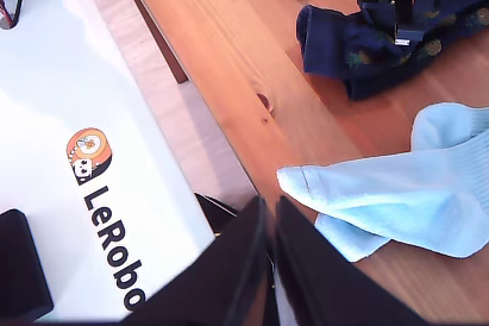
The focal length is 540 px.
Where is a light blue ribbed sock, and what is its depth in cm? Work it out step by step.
Pixel: (408, 193)
Edges: (421, 111), (479, 248)
Apparent span = √((479 - 421)² + (248 - 111)²) = 149 px
Physical span ≈ 10.5 cm
Distance = focal length · physical span / apparent span = 540 · 10.5 / 149 = 38.1 cm
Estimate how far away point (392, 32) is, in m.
0.44
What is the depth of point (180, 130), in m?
1.29
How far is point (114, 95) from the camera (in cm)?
47.5
